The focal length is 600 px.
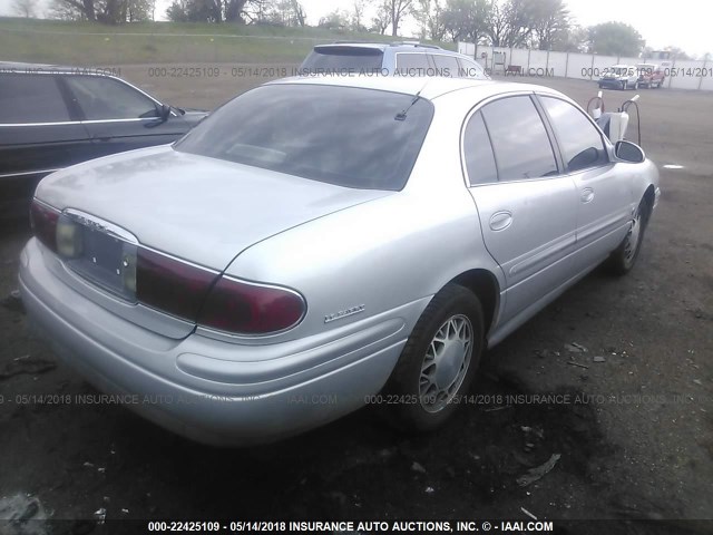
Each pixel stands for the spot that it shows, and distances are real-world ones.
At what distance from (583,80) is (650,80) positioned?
6.89 meters

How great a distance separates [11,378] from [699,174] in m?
9.83

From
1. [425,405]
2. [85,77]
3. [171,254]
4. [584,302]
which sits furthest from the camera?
[85,77]

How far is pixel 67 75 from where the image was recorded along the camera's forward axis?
5.44 m

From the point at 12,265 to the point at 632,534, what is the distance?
455 centimetres

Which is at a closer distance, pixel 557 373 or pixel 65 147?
pixel 557 373

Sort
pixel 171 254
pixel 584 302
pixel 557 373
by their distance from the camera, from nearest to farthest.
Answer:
pixel 171 254 → pixel 557 373 → pixel 584 302

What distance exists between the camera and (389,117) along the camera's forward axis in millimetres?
2869

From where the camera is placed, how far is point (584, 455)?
2744 millimetres

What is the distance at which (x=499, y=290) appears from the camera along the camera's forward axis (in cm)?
296

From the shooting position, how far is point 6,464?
253 cm

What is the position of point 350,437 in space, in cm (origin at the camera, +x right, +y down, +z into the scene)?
(-3, 80, 282)

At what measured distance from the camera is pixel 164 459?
2602mm

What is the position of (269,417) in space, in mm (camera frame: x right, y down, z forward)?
(-295, 505, 2014)

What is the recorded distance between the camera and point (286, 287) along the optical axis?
76.8 inches

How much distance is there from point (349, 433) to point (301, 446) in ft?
0.82

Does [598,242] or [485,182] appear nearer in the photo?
[485,182]

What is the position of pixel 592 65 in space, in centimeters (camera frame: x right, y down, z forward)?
(2158, -1851, 5466)

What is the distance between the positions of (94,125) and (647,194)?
485 centimetres

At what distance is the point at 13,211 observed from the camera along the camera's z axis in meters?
5.11

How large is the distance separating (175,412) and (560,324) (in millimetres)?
2878

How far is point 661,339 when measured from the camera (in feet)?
12.8
